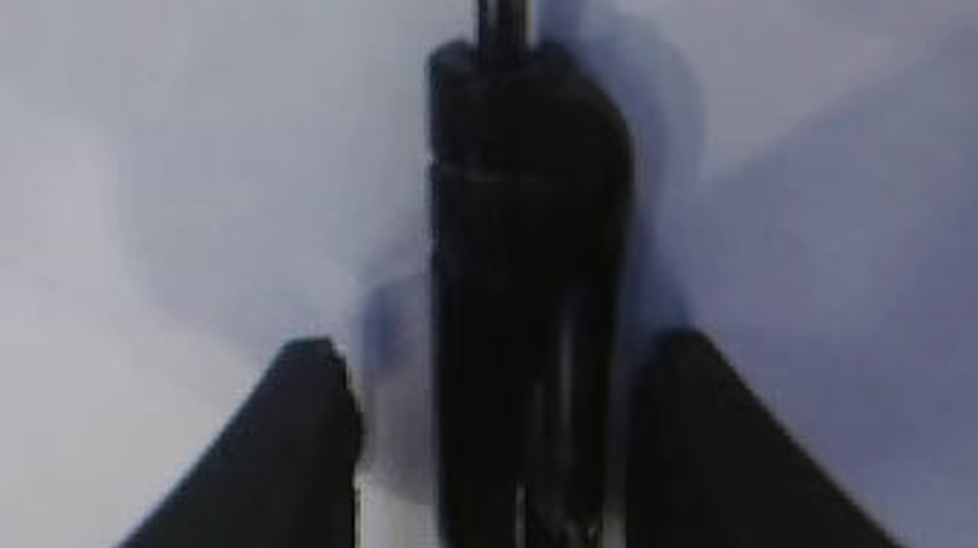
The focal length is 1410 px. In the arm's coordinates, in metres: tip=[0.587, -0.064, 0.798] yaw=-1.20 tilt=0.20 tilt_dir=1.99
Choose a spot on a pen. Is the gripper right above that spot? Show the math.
Pen: pixel (529, 142)
Spot straight below the gripper: (479, 376)
Offset right in the picture ~ 0.004 m
Offset up in the picture ~ 0.024 m
Picture right, in the arm's axes = (cos(yaw), sin(yaw)) = (cos(-1.20), sin(-1.20)) = (0.362, -0.932)
Picture up, in the arm's axes = (-sin(yaw), cos(yaw)) = (0.932, 0.362)
Move = offset right * picture right + offset up * picture up = 0.004 * (0.362, -0.932) + 0.024 * (0.932, 0.362) = (0.024, 0.005) m
Target = tip + move = (0.587, -0.064) + (0.024, 0.005) = (0.611, -0.059) m
Distance to move = sqrt(0.024**2 + 0.005**2) = 0.025 m
Lined up (within 0.02 m)? 0.025 >= 0.02, so no
